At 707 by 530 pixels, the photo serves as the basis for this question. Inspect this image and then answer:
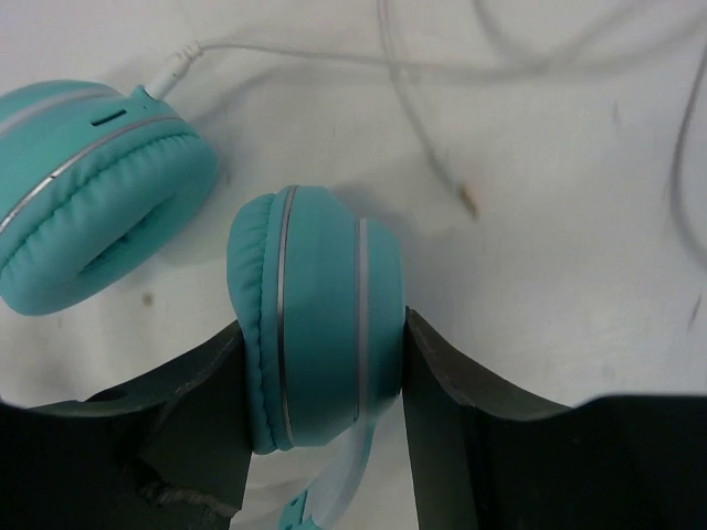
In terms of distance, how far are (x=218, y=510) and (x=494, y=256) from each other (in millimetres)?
133

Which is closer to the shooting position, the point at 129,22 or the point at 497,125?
the point at 497,125

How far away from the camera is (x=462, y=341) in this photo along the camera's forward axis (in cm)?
18.3

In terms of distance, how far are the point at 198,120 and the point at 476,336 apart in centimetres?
15.3

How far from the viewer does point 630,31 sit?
15.2 cm

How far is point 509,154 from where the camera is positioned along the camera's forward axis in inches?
6.56

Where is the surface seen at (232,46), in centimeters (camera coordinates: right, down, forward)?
(-5.1, -9.5, 18.2)

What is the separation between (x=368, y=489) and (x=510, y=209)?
14.3 cm

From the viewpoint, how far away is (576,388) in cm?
17.6

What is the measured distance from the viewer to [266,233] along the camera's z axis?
0.117 m

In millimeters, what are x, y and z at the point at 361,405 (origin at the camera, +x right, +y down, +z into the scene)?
(2, 37, 120)

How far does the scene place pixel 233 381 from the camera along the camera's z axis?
9.8 centimetres

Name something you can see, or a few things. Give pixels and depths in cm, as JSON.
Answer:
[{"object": "headphones", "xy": [320, 320], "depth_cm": 11.1}]

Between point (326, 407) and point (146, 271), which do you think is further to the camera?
point (146, 271)

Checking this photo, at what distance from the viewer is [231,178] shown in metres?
0.192

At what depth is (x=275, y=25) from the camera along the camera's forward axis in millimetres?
176

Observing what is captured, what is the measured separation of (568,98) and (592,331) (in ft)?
0.297

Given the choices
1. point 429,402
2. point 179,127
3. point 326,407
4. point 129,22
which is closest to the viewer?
point 429,402
